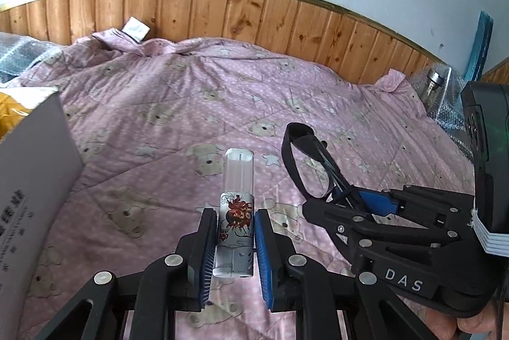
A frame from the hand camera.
the small white tube/the pink quilt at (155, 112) closer to camera: the small white tube
the small white tube real width: 0.7 inches
